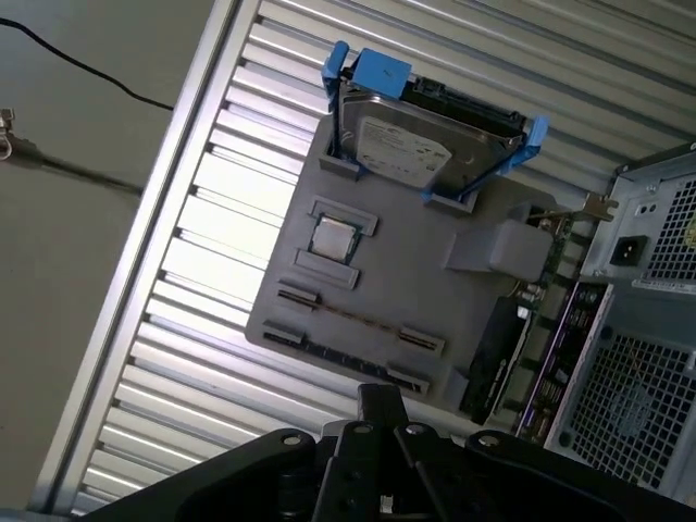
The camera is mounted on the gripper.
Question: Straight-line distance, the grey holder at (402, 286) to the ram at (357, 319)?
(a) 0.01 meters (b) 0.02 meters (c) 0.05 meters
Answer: (c) 0.05 meters

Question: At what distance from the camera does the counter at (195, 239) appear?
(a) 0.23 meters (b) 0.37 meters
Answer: (b) 0.37 meters

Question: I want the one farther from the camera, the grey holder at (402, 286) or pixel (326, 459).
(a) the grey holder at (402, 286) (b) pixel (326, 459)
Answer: (a) the grey holder at (402, 286)

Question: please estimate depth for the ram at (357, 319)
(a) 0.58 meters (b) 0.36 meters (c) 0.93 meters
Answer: (b) 0.36 meters

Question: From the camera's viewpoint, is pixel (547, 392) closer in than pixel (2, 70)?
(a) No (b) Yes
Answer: (b) Yes

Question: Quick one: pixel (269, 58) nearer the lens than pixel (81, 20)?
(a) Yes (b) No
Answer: (a) Yes

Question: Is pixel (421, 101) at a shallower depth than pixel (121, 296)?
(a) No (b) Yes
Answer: (b) Yes

